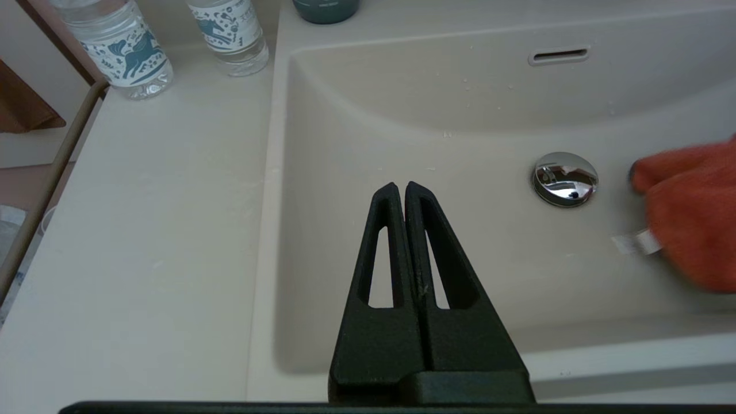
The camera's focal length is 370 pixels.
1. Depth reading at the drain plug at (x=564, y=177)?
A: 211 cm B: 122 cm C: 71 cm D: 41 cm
D
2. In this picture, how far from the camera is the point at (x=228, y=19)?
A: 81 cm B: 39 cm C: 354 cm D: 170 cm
B
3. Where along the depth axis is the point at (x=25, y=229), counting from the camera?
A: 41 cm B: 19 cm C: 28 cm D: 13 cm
A
